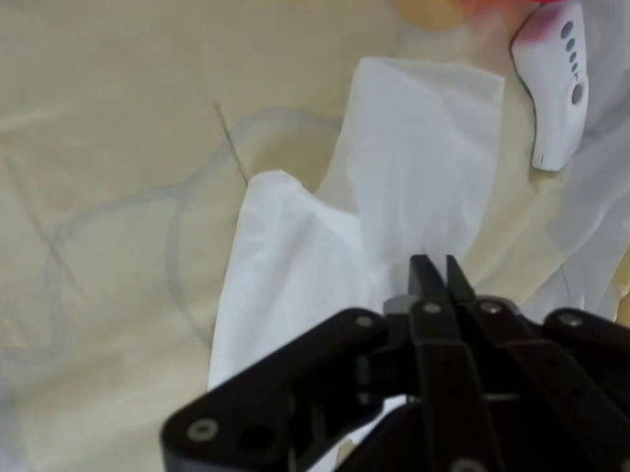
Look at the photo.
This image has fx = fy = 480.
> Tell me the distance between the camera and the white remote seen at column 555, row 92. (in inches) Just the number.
13.6
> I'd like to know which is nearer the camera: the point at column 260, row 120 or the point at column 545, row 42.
point at column 260, row 120
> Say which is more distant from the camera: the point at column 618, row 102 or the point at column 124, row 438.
point at column 618, row 102
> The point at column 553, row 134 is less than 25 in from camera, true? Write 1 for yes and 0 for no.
1
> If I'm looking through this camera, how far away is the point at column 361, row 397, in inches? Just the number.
4.8
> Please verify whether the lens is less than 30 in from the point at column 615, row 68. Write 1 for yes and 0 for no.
1
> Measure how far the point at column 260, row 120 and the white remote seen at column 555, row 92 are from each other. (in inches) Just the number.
9.6
